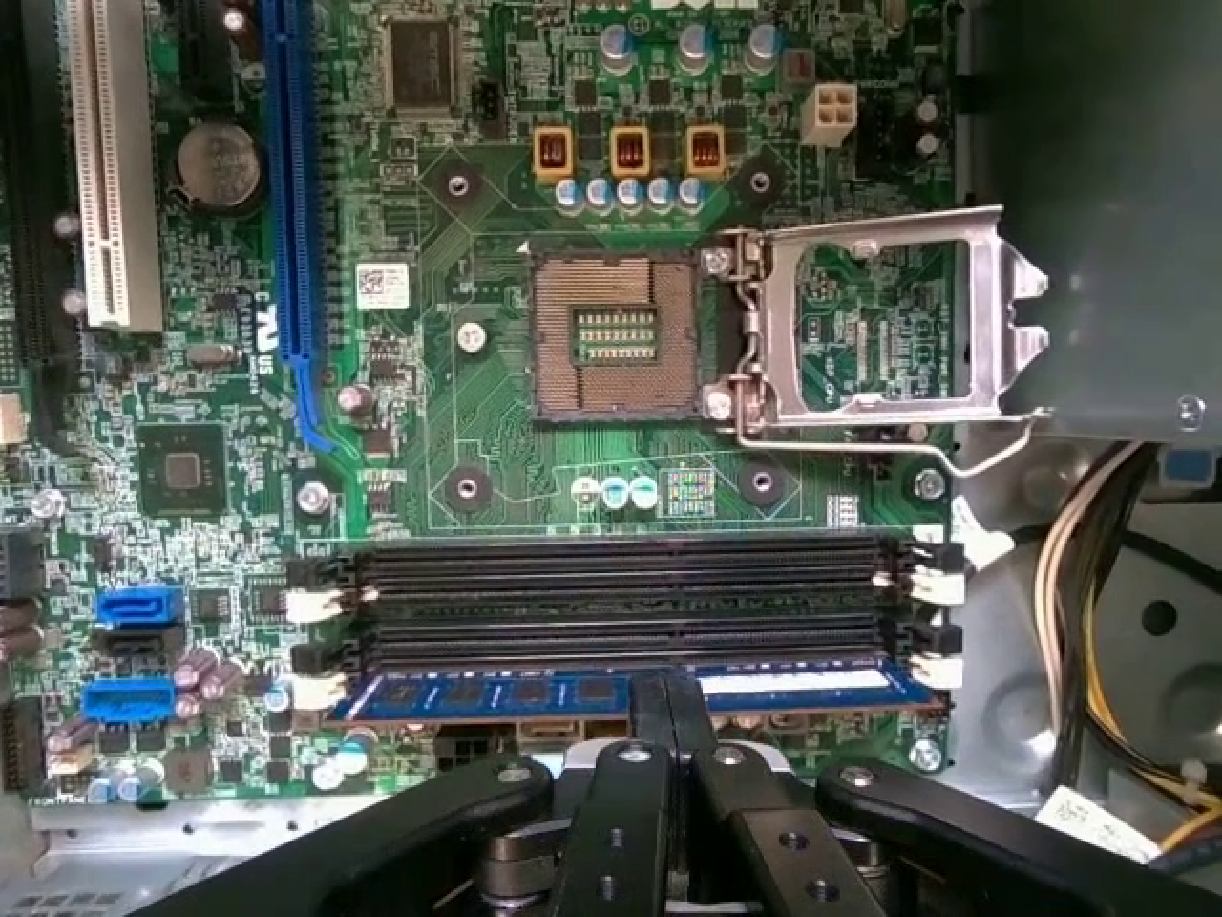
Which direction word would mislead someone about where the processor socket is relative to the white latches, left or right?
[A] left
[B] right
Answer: B
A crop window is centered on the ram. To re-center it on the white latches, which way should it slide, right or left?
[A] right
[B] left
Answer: A
